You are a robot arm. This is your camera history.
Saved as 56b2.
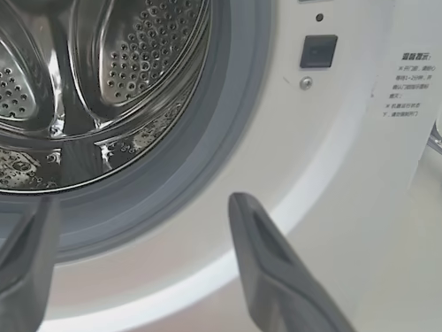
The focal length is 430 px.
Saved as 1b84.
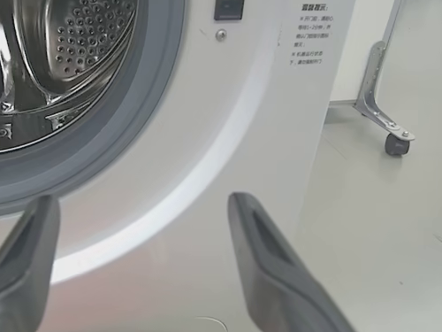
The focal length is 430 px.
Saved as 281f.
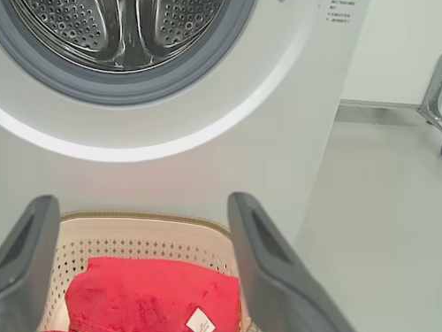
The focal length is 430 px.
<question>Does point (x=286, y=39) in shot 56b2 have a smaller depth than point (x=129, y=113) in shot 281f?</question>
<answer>yep</answer>
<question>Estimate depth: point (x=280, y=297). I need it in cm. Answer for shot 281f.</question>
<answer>8.3 centimetres</answer>
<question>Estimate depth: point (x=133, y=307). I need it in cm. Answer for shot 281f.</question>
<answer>51.8 centimetres</answer>
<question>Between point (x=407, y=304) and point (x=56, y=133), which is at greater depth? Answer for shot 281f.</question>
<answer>point (x=407, y=304)</answer>
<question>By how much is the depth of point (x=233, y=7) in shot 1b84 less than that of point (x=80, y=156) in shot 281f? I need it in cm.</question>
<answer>25.4 centimetres</answer>
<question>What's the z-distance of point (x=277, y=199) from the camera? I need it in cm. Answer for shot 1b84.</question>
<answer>43.3 centimetres</answer>
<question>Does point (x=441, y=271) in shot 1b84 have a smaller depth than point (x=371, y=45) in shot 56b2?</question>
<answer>nope</answer>
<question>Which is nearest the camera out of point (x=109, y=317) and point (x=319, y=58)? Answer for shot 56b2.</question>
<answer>point (x=319, y=58)</answer>
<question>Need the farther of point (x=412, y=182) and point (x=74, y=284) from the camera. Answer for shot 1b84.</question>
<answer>point (x=412, y=182)</answer>
